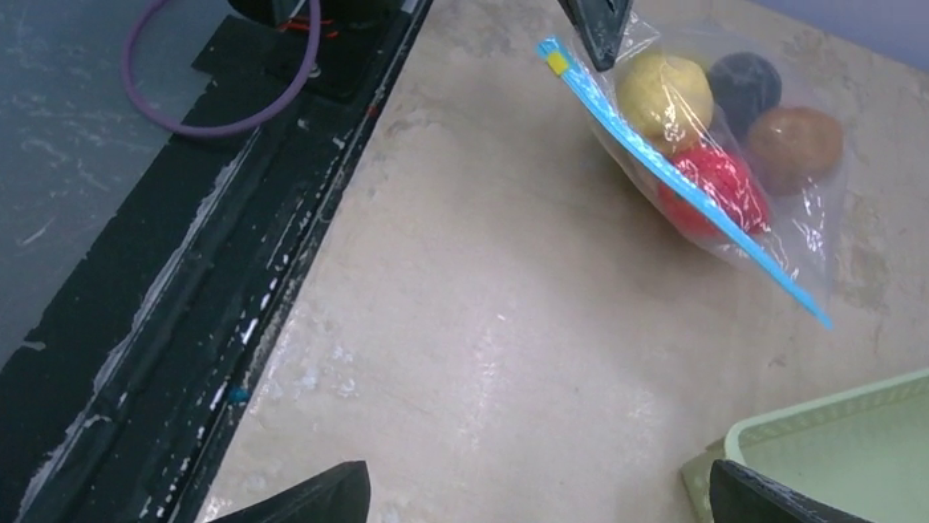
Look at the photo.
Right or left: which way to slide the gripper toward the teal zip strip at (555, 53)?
The side of the gripper that the teal zip strip at (555, 53) is on is the right.

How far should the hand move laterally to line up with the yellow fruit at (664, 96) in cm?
Taken left-right from the claw, the yellow fruit at (664, 96) is located 9.0 cm to the right.

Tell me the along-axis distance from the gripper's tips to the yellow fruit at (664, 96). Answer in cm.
Measured along the approach axis, the fingertips are short of the yellow fruit at (664, 96) by 33.2 cm.

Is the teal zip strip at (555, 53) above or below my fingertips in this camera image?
In the camera image, the teal zip strip at (555, 53) is above the fingertips.

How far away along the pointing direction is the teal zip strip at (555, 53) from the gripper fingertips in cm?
Measured along the approach axis, the fingertips are short of the teal zip strip at (555, 53) by 30.3 cm.

